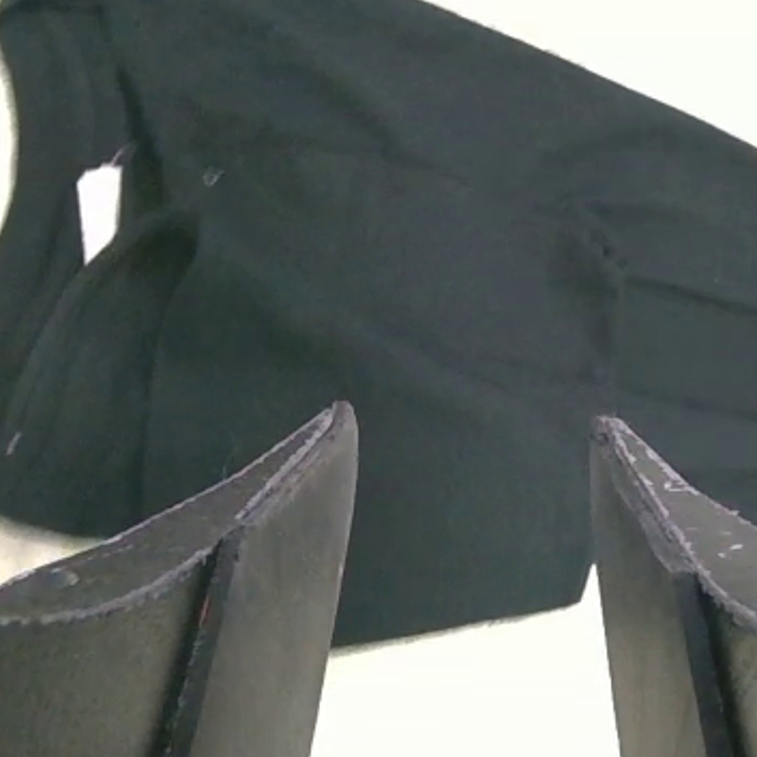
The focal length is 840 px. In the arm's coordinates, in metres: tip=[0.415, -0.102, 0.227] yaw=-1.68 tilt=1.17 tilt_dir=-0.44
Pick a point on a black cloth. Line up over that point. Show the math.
Black cloth: at (391, 209)
Where the gripper would land: (157, 456)
Offset right in the picture ≈ 0.093 m
Offset up in the picture ≈ 0.116 m
Picture right, in the arm's axes = (cos(yaw), sin(yaw)) = (cos(-1.68), sin(-1.68)) = (-0.109, -0.994)
Picture up, in the arm's axes = (-sin(yaw), cos(yaw)) = (0.994, -0.109)
Move = offset right * picture right + offset up * picture up = 0.093 * (-0.109, -0.994) + 0.116 * (0.994, -0.109) = (0.105, -0.105) m
New position = tip + move = (0.415, -0.102) + (0.105, -0.105) = (0.520, -0.207) m
Distance to move = sqrt(0.105^2 + (-0.105)^2) = 0.148 m
Lined up already (within 0.02 m)? 0.148 >= 0.02, so no
